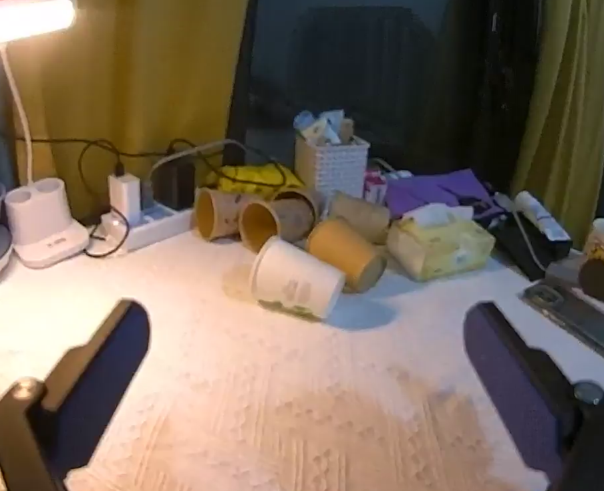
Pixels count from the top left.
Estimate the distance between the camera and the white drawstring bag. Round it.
I can't tell, because I don't see any white drawstring bag.

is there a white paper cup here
Yes

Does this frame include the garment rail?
No

